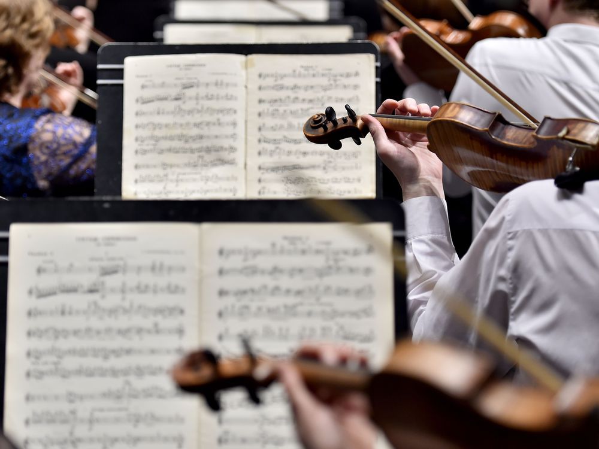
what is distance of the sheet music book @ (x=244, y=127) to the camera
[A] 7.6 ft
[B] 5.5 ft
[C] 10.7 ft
A

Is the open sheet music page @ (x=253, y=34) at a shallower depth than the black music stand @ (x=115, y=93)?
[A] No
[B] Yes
A

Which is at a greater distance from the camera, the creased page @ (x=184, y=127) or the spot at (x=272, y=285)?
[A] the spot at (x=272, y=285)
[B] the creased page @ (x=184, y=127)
B

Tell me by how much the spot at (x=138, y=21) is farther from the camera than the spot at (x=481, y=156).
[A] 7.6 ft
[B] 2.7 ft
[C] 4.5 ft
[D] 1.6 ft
A

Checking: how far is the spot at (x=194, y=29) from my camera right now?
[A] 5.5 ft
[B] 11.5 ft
B

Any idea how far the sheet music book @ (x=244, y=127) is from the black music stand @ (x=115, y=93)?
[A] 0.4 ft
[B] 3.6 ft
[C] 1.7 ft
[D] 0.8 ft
D

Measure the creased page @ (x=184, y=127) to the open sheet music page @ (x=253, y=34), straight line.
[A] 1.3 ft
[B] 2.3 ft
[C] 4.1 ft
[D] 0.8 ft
C

